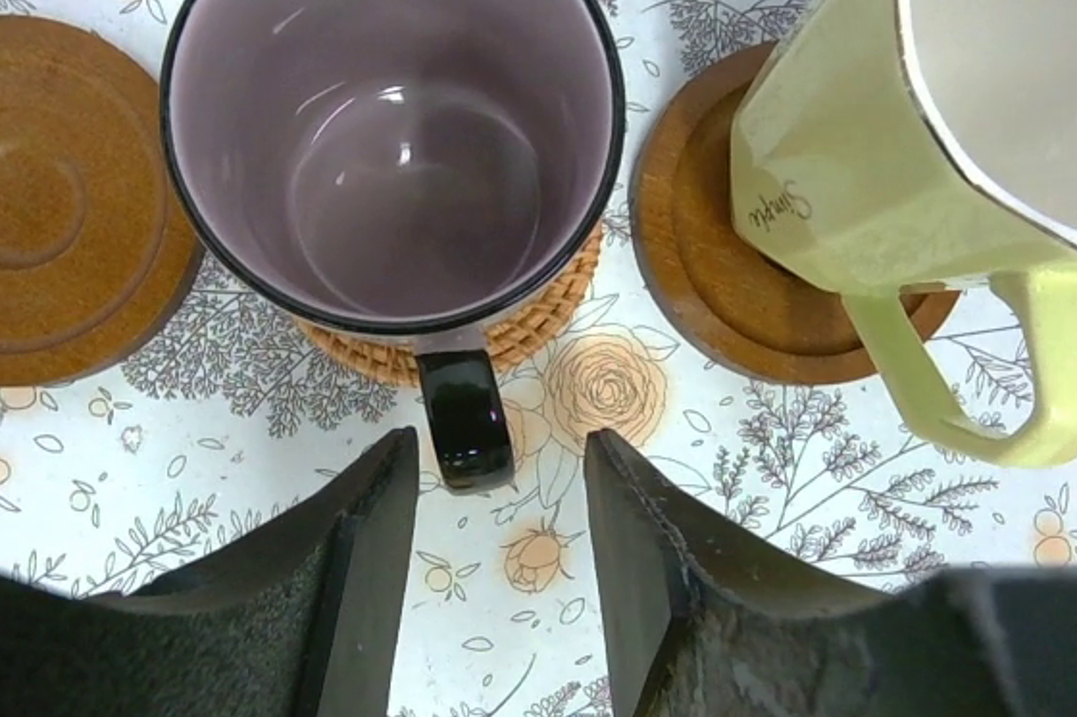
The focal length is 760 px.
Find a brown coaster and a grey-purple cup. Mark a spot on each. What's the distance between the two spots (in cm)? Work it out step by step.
Brown coaster: pixel (749, 312), depth ~ 23.2 cm
Grey-purple cup: pixel (393, 75), depth ~ 17.9 cm
Gap in the image plane ~ 11.5 cm
Depth gap = 23.2 - 17.9 = 5.3 cm
Total distance = sqrt(gap in the image plane**2 + depth gap**2) = sqrt(11.5**2 + 5.3**2) = 12.7 cm
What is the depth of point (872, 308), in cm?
19.4
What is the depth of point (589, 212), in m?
0.138
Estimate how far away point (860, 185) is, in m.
0.145
